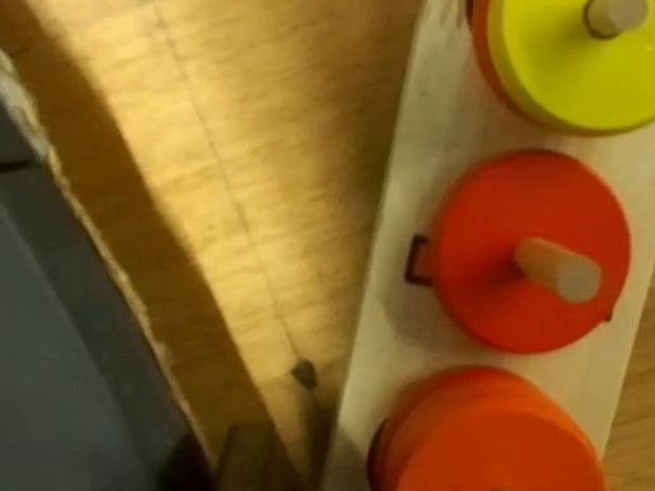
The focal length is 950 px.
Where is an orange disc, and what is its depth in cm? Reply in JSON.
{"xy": [529, 196], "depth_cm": 16.6}
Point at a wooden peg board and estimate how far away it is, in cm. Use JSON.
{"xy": [459, 128], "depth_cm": 17.3}
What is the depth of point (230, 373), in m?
0.19
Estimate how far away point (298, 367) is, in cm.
19.3
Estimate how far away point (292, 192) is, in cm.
18.6
